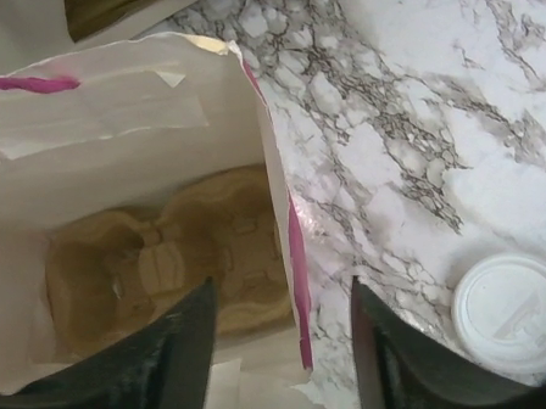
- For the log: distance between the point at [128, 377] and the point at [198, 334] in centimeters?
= 4.8
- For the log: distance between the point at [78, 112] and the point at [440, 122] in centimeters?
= 31.8
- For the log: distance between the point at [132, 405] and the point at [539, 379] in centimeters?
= 39.6
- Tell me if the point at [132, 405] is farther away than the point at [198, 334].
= no
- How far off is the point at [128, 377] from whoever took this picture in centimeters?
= 7.9
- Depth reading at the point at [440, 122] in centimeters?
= 41.2
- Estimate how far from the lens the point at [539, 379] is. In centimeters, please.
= 37.2
